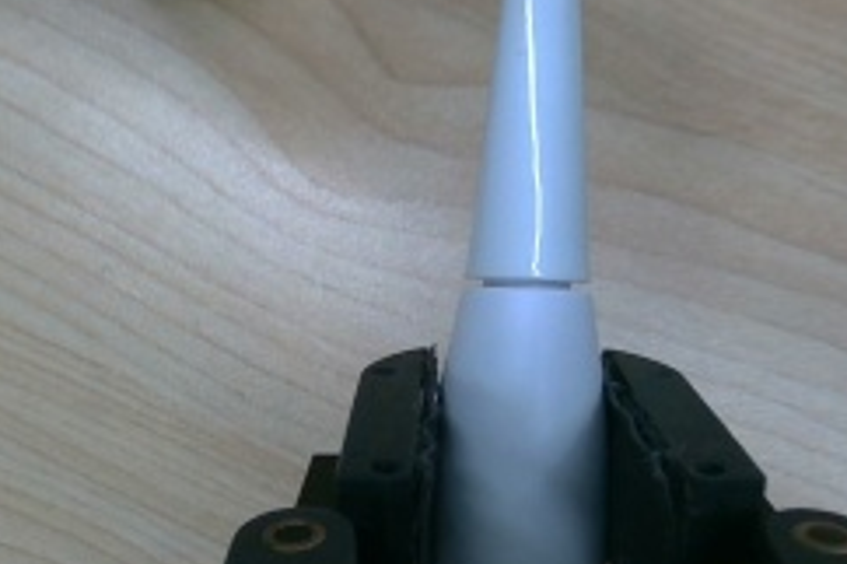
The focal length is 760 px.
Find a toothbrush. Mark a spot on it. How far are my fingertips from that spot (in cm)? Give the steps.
Where the fingertips would meet: at (510, 408), depth ≈ 11.2 cm
Toothbrush: at (530, 169), depth ≈ 8.7 cm
Forward = object depth − fingertip depth = 8.7 − 11.2 = -2.5 cm
Right of the fingertips ≈ 0.0 cm
Down from the fingertips ≈ -2.9 cm
Straight-line distance = √(forward² + right² + down²) = √((-2.5)² + 0.0² + (-2.9)²) = 3.8 cm
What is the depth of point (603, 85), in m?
0.139
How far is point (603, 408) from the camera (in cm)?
9.4
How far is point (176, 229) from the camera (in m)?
0.141
